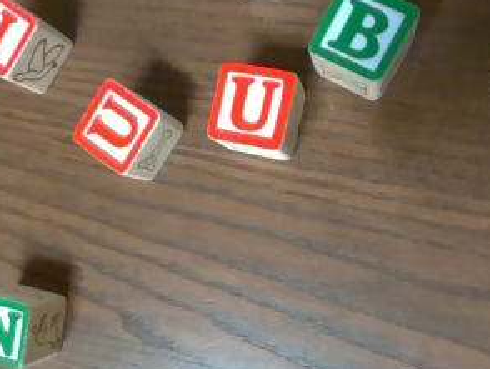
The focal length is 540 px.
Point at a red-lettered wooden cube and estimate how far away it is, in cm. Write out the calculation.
Position in the image: (257, 112)
Edge pixels: (248, 153), (265, 70)
Size in the image = sqrt((265 - 248)**2 + (153 - 70)**2) = 85 px
Real size ~ 3.2 cm
Depth = focal length * real size / size in the image = 540 * 3.2 / 85 = 20.3 cm
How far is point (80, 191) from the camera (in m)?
0.260
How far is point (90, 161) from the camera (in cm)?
25.8
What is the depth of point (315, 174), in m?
0.229
